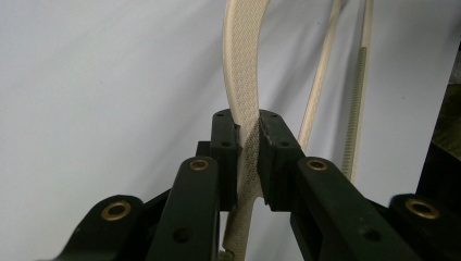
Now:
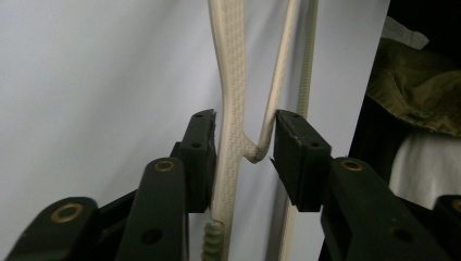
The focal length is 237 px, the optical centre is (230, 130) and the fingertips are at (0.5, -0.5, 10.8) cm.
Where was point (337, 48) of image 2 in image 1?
[394, 96]
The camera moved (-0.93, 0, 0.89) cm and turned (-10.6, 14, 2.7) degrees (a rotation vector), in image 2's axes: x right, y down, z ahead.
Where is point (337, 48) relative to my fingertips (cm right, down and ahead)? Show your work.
Same point in image 1: (394, 96)
Lens distortion: small
Without the rotation = (394, 96) rotated by (10.6, -14, -2.7) degrees = (322, 51)
Parallax in x = 322 - 337 = -15 px
Pixels from centre = 322 - 230 = 92 px
Depth = (focal length * move right - pixels from centre * move ahead) / parallax = (237 * (-0.93) - 92 * 0.89) / (-15) = (-220.41 - 81.88) / (-15) = -302.29 / (-15) = 20.2 cm
Right of the camera = (x - centre x) * depth / focal length = (337 - 230) * 20.2 / 237 = 9.1 cm
Down from the camera = (y - centre y) * depth / focal length = (48 - 130) * 20.2 / 237 = -7.0 cm
Offset = (right, down, depth) - fingertips = (9.1, -7.0, 20.2) - (0.5, -0.5, 10.8) = (8.6, -6.5, 9.4) cm
Would the fingertips close on that exact spot? no
